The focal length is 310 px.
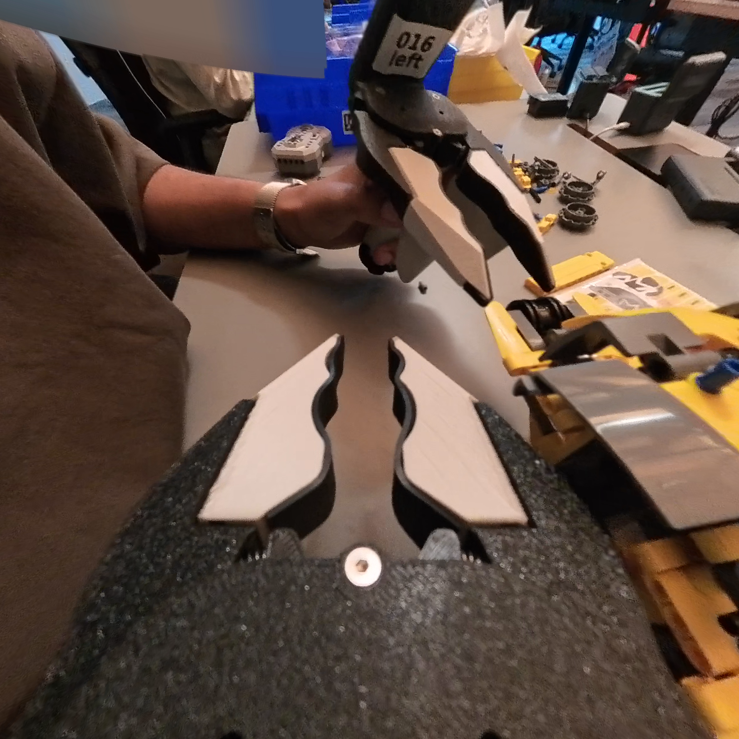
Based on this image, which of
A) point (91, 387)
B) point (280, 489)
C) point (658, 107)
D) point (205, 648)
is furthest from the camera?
point (658, 107)

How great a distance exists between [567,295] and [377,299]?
0.562ft

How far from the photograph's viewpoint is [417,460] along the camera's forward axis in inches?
2.98

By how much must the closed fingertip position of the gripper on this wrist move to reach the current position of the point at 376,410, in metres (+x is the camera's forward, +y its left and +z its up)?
(0.063, -0.005, -0.043)

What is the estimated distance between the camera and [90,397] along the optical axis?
164 mm

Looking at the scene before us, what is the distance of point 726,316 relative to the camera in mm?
101

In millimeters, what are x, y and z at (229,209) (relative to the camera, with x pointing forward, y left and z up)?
(285, 128, 147)

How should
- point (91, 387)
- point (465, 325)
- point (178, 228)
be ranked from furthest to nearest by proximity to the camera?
1. point (178, 228)
2. point (465, 325)
3. point (91, 387)

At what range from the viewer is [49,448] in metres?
0.144

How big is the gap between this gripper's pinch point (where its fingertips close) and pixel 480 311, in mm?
157

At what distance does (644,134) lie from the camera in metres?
0.496

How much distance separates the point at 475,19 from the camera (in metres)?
0.596

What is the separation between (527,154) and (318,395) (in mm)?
558

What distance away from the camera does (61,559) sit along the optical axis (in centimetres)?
13.8

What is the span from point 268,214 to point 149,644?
11.53 inches

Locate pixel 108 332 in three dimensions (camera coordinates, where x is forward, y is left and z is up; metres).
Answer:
(0.178, 0.150, 0.021)

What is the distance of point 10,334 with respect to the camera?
143 mm

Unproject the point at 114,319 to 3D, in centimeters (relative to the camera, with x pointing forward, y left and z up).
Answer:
(18.1, 14.9, 2.9)

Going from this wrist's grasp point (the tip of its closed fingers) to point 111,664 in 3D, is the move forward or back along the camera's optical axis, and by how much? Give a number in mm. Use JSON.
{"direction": "back", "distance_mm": 110}

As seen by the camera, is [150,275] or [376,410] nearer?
[376,410]

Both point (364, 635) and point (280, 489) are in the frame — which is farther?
point (280, 489)

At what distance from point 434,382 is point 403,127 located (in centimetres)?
16.4

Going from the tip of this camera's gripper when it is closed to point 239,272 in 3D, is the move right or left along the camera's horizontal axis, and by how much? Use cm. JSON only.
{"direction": "left", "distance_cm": 13.1}

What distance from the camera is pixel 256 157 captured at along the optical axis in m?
0.484

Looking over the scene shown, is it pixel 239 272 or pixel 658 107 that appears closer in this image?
pixel 239 272

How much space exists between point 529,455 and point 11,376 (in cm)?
21.1

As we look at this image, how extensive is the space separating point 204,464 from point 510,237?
19.8cm
